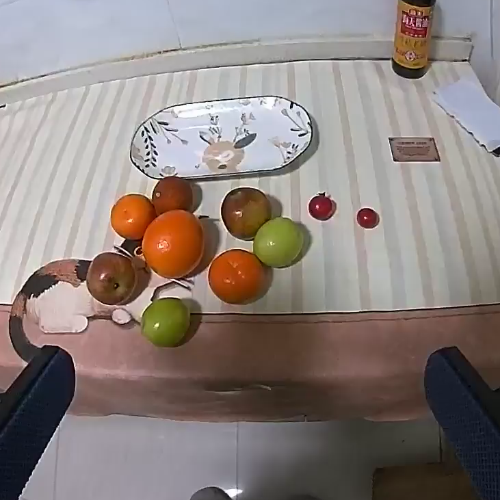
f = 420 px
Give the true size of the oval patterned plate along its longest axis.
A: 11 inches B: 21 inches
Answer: A
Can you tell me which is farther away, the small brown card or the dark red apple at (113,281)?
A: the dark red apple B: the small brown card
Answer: B
